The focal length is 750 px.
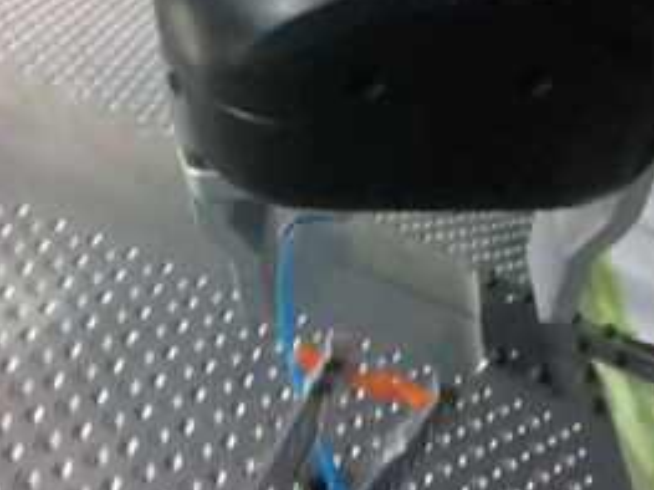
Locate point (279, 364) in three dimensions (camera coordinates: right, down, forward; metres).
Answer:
(-0.025, 0.062, 0.394)

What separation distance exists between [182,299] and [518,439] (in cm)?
20.2

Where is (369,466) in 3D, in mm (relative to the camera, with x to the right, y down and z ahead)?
(20, 107, 362)

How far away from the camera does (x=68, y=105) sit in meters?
0.50

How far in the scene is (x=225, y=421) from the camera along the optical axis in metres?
0.35

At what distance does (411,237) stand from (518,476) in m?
0.20

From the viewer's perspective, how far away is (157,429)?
33.3cm

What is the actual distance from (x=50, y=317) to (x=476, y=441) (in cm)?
22.7

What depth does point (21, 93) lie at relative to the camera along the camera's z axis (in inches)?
19.42

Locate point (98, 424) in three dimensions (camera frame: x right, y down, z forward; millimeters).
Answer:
(-97, 76, 323)

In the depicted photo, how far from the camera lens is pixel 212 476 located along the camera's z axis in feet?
1.08

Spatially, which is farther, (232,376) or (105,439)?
(232,376)

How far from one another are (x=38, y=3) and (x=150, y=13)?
9.8cm

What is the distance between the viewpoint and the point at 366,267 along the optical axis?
49.4 cm

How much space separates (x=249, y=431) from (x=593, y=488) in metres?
0.20

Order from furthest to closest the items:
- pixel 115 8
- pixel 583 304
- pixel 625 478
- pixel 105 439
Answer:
pixel 115 8 > pixel 583 304 > pixel 625 478 > pixel 105 439

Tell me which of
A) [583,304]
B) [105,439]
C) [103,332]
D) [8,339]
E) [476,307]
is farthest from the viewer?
[583,304]

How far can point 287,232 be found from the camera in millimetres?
485

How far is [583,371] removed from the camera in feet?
1.64

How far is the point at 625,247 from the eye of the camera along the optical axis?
685 millimetres

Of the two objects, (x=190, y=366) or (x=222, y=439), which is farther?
(x=190, y=366)

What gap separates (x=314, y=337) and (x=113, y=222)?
0.13 meters

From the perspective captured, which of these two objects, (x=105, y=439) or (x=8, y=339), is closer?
(x=105, y=439)
